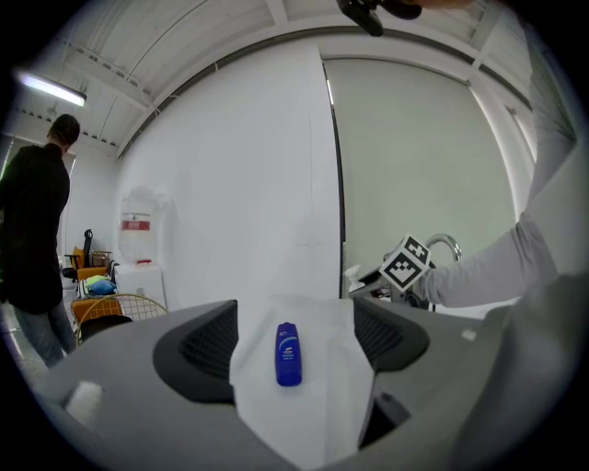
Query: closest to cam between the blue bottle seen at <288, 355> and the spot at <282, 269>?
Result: blue bottle seen at <288, 355>
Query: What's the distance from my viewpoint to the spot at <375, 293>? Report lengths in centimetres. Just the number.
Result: 26.6
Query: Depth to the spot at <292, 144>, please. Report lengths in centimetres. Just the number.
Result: 50.2
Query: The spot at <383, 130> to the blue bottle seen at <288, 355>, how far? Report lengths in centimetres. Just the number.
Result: 98.7
